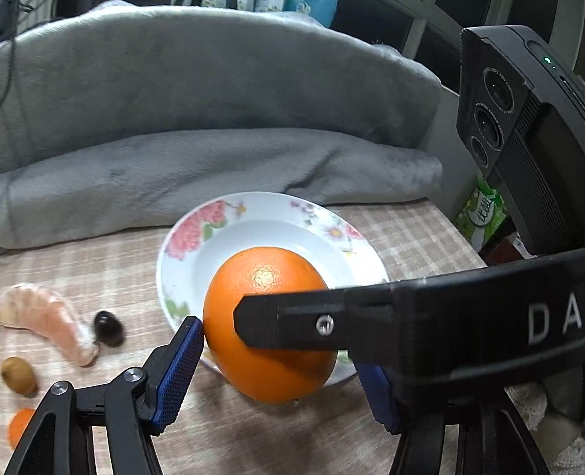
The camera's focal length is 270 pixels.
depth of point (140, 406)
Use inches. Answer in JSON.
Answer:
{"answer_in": 2.3}
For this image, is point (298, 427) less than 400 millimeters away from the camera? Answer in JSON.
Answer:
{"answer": true}
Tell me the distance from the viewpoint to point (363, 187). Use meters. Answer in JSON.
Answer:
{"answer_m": 0.328}
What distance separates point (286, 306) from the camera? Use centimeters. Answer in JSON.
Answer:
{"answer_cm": 8.1}
